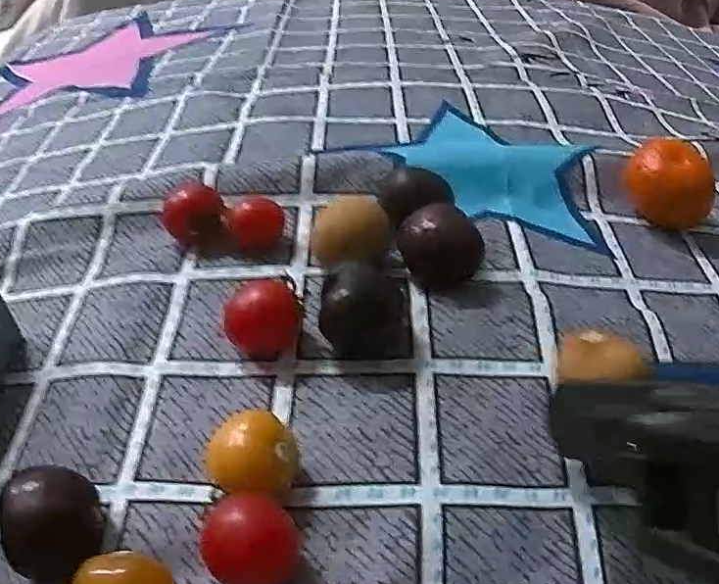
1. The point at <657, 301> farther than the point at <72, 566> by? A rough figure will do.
approximately 8 cm
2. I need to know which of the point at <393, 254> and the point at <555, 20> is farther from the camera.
the point at <555, 20>
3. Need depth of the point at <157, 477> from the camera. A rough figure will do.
approximately 14 cm
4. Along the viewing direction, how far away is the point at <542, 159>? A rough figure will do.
approximately 25 cm
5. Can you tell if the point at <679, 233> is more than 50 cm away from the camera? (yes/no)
no
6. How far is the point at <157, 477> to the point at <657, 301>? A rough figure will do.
approximately 17 cm
